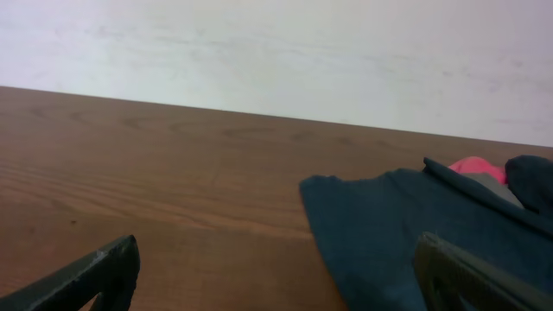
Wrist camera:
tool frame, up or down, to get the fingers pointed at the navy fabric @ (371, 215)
Down
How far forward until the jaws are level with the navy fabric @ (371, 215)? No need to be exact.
212 millimeters
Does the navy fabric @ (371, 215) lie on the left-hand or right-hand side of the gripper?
Right
